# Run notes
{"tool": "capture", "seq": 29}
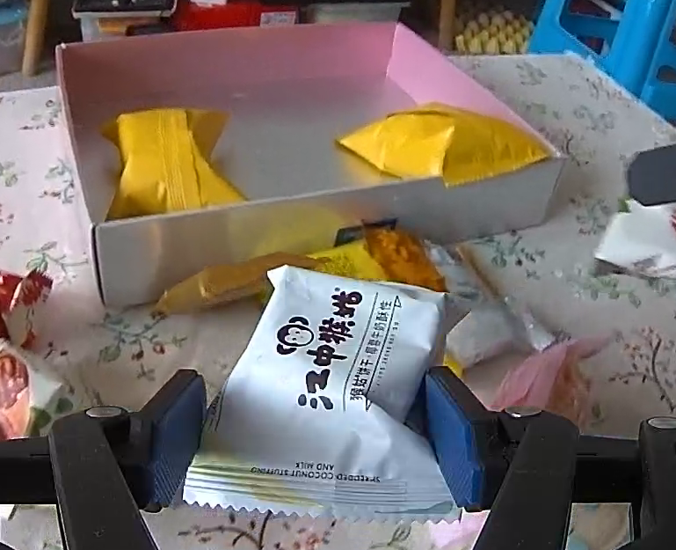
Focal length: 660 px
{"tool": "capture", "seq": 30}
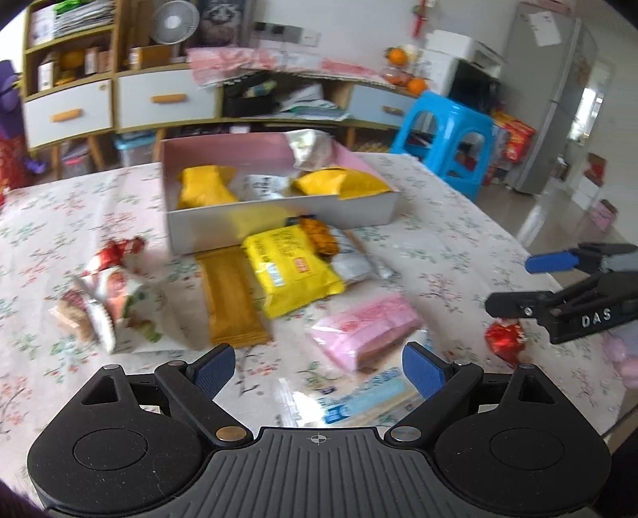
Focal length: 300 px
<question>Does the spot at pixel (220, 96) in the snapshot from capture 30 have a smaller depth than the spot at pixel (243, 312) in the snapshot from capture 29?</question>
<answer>no</answer>
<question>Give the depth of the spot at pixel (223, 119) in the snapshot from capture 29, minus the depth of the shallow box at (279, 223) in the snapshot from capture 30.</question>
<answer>0.086 m</answer>
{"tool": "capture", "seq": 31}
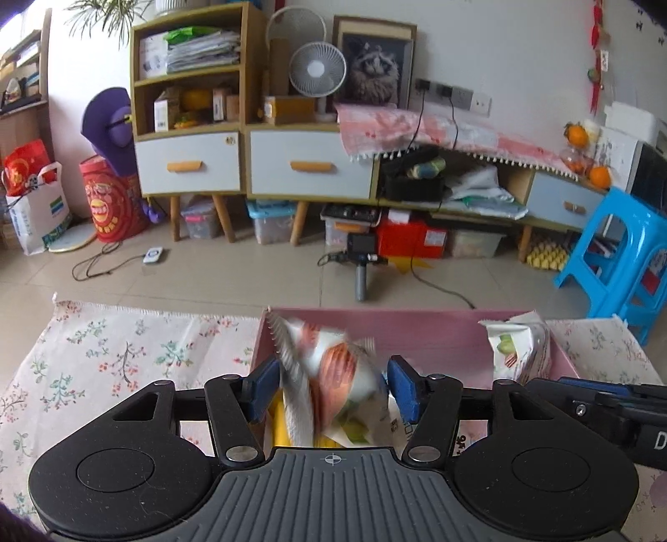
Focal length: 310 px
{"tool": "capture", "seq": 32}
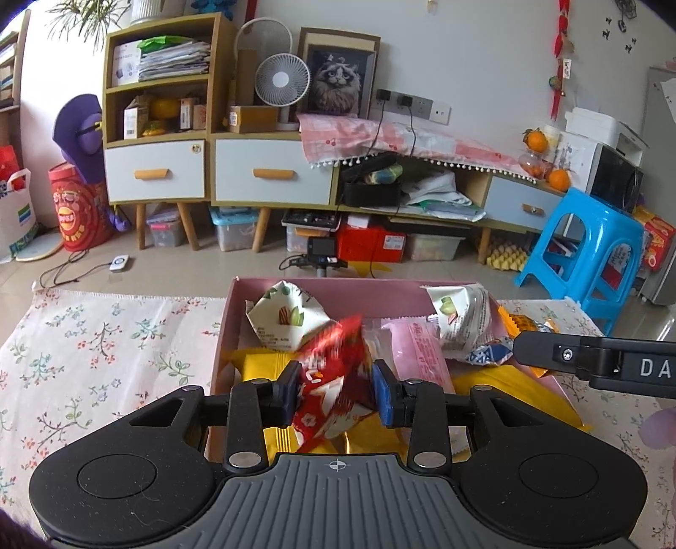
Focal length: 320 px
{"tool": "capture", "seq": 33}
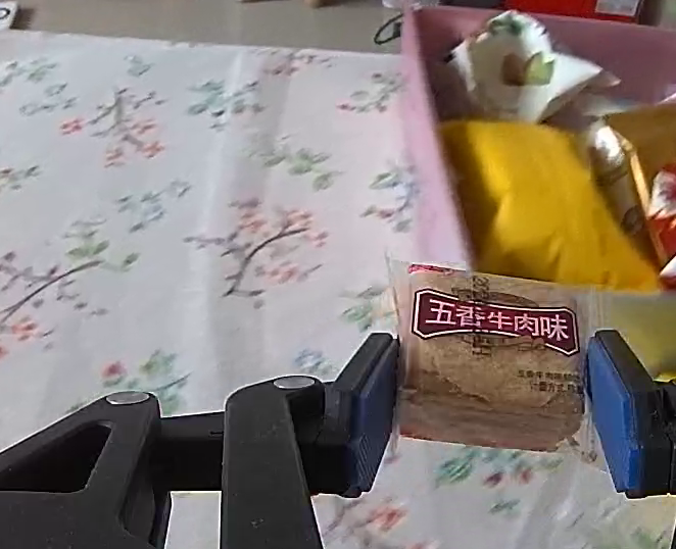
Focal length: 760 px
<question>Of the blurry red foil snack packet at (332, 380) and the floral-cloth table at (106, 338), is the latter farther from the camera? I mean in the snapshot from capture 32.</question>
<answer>yes</answer>
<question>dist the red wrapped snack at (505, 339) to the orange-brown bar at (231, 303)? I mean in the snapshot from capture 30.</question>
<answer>0.227 m</answer>
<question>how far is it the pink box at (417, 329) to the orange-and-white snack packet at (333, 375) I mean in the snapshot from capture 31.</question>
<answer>0.148 m</answer>
